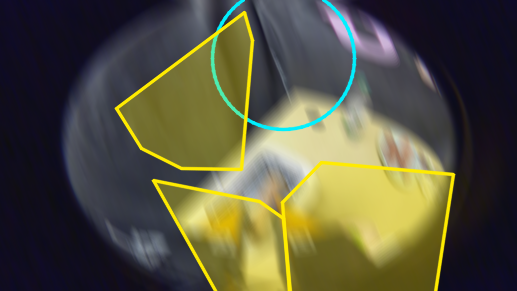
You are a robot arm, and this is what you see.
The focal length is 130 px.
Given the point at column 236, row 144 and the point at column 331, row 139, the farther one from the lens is the point at column 236, row 144.
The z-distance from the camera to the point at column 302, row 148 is 39.5 centimeters.
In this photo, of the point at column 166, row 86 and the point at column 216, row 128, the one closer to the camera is the point at column 166, row 86.
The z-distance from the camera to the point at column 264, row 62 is 47.7 centimeters.
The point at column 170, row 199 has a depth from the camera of 48.0 centimeters.
